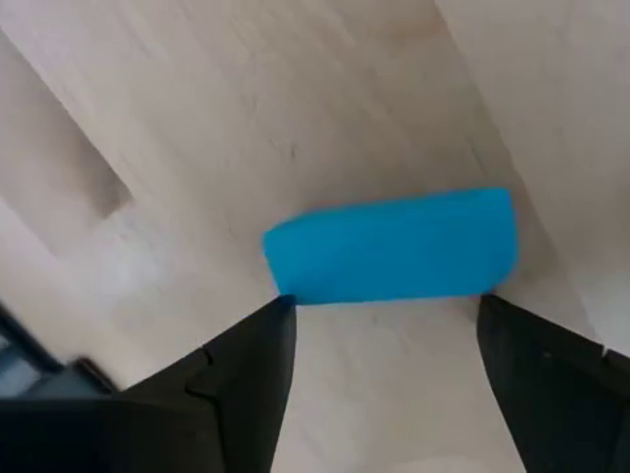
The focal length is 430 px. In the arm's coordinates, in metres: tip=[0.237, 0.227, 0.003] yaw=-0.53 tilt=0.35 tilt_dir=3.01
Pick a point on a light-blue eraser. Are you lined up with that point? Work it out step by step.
Light-blue eraser: at (390, 246)
Spot straight below the gripper: (396, 292)
Offset right in the image ~ 0.001 m
Offset up in the image ~ 0.022 m
Image right, in the arm's axes = (cos(yaw), sin(yaw)) = (cos(-0.53), sin(-0.53)) = (0.863, -0.506)
Image up, in the arm's axes = (-sin(yaw), cos(yaw)) = (0.506, 0.863)
Move = offset right * image right + offset up * image up = 0.001 * (0.863, -0.506) + 0.022 * (0.506, 0.863) = (0.012, 0.018) m
Target = tip + move = (0.237, 0.227) + (0.012, 0.018) = (0.249, 0.245) m
Distance to move = sqrt(0.012**2 + 0.018**2) = 0.022 m
Lined up (within 0.02 m)? 0.022 >= 0.02, so no
